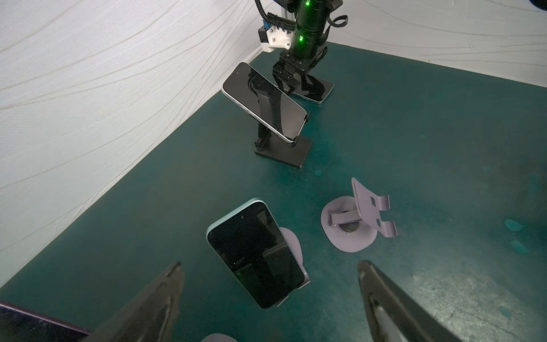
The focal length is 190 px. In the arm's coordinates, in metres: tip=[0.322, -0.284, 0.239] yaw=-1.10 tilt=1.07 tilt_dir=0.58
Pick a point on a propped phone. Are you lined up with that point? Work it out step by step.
Propped phone: at (255, 251)
Where the gripper would land if lowered vertically: (299, 292)
Gap right in the picture ≈ -0.039 m
Gap up in the picture ≈ 0.036 m
Picture right, in the arm's axes = (cos(yaw), sin(yaw)) = (cos(-1.10), sin(-1.10)) = (0.454, -0.891)
Picture up, in the arm's axes = (-sin(yaw), cos(yaw)) = (0.891, 0.454)
Move = gap right · picture right + gap up · picture up = -0.039 · (0.454, -0.891) + 0.036 · (0.891, 0.454) = (0.014, 0.051) m
Target = tip + move = (0.322, -0.284) + (0.014, 0.051) = (0.336, -0.233) m
Length of the move = √(0.014² + 0.051²) = 0.053 m
Lined up (within 0.02 m)? 0.053 ≥ 0.02, so no
